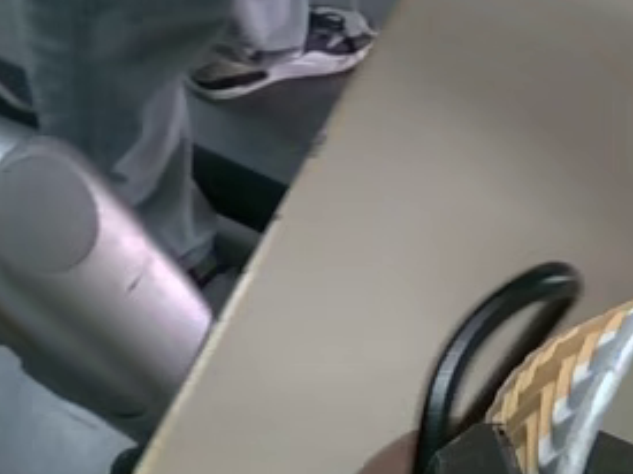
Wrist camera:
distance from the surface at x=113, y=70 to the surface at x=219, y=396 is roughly 70 cm
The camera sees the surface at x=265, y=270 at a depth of 29 cm.
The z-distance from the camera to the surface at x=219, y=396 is 27 cm.
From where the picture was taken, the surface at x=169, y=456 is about 26 cm away.
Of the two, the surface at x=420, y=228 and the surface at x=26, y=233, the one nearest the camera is the surface at x=420, y=228.
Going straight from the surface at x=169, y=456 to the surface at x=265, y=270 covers 7 cm.
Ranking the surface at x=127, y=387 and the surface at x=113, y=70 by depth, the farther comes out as the surface at x=113, y=70.
